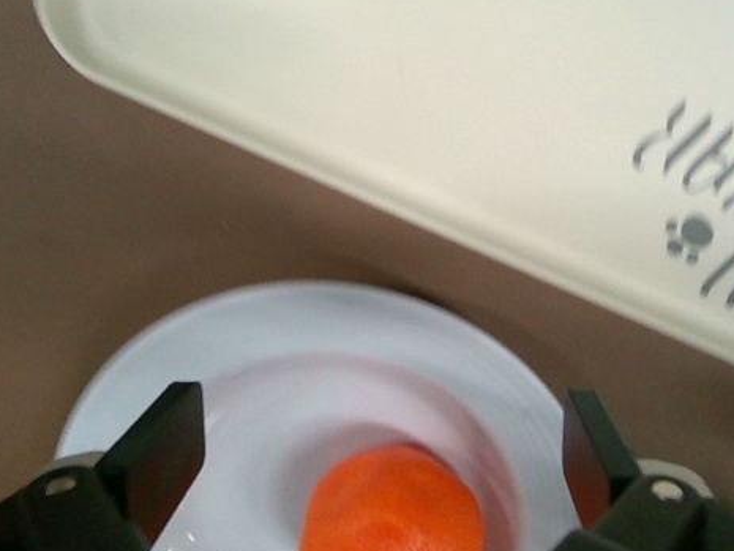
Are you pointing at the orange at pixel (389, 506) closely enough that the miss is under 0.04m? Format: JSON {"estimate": false}
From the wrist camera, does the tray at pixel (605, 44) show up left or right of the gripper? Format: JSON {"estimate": "right"}
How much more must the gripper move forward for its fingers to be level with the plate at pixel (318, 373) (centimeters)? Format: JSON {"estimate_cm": 8.1}
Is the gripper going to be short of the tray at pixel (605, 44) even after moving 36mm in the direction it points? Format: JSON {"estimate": true}
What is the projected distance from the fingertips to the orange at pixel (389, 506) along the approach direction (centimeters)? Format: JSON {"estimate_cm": 5.7}
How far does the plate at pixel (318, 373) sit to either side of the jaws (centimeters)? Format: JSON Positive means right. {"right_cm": -3.2}
